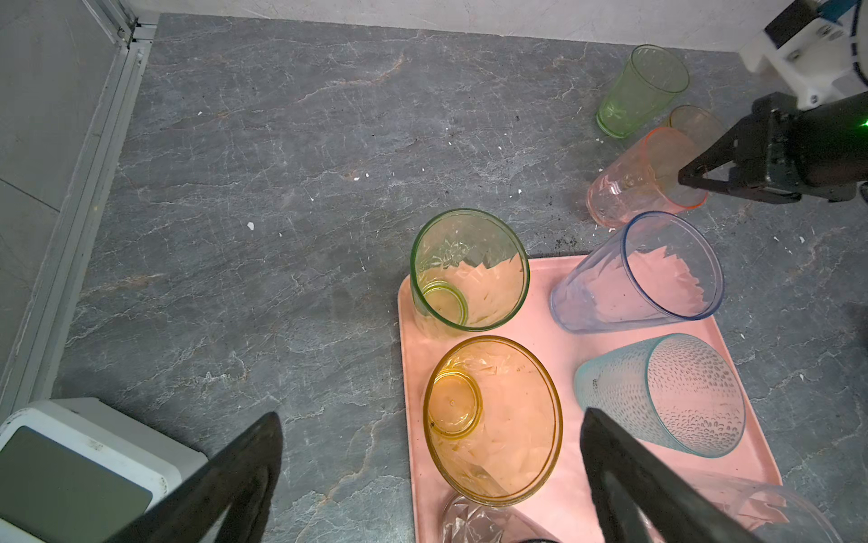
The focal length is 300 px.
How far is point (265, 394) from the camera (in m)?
0.287
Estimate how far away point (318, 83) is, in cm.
42.9
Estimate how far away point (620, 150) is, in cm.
46.7
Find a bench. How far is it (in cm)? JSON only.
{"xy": [281, 188], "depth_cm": 36.4}
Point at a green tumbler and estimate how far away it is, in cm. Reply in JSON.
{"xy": [640, 89], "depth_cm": 39.8}
